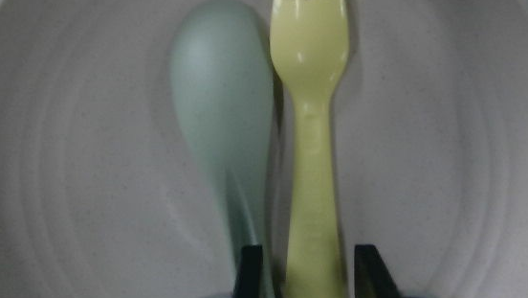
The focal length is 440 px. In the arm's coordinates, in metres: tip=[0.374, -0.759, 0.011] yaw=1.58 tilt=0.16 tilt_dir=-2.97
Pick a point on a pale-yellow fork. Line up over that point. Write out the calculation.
Pale-yellow fork: pixel (310, 73)
Where the gripper would land: (308, 273)
Error right in the image ≈ 0.002 m
Error up in the image ≈ 0.071 m
Image right, in the arm's axes = (cos(yaw), sin(yaw)) = (cos(1.58), sin(1.58)) = (-0.009, 1.000)
Image up, in the arm's axes = (-sin(yaw), cos(yaw)) = (-1.000, -0.009)
Move = error right × image right + error up × image up = 0.002 × (-0.009, 1.000) + 0.071 × (-1.000, -0.009) = (-0.071, 0.001) m
Target = tip + move = (0.374, -0.759) + (-0.071, 0.001) = (0.303, -0.758) m
Length of the move = √((-0.071)² + 0.001²) = 0.071 m
Already lined up (within 0.02 m)? 0.071 ≥ 0.02, so no
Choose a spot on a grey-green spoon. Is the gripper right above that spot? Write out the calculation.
Grey-green spoon: pixel (221, 102)
Where the gripper would land: (308, 273)
Error right in the image ≈ -0.028 m
Error up in the image ≈ 0.061 m
Image right, in the arm's axes = (cos(yaw), sin(yaw)) = (cos(1.58), sin(1.58)) = (-0.009, 1.000)
Image up, in the arm's axes = (-sin(yaw), cos(yaw)) = (-1.000, -0.009)
Move = error right × image right + error up × image up = -0.028 × (-0.009, 1.000) + 0.061 × (-1.000, -0.009) = (-0.061, -0.029) m
Target = tip + move = (0.374, -0.759) + (-0.061, -0.029) = (0.313, -0.788) m
Length of the move = √((-0.061)² + (-0.029)²) = 0.068 m
Lined up (within 0.02 m)? 0.068 ≥ 0.02, so no
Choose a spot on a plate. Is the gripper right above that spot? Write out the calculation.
Plate: pixel (465, 121)
Where the gripper would land: (308, 273)
Error right in the image ≈ 0.057 m
Error up in the image ≈ 0.053 m
Image right, in the arm's axes = (cos(yaw), sin(yaw)) = (cos(1.58), sin(1.58)) = (-0.009, 1.000)
Image up, in the arm's axes = (-sin(yaw), cos(yaw)) = (-1.000, -0.009)
Move = error right × image right + error up × image up = 0.057 × (-0.009, 1.000) + 0.053 × (-1.000, -0.009) = (-0.054, 0.057) m
Target = tip + move = (0.374, -0.759) + (-0.054, 0.057) = (0.320, -0.702) m
Length of the move = √((-0.054)² + 0.057²) = 0.079 m
Lined up (within 0.02 m)? 0.079 ≥ 0.02, so no
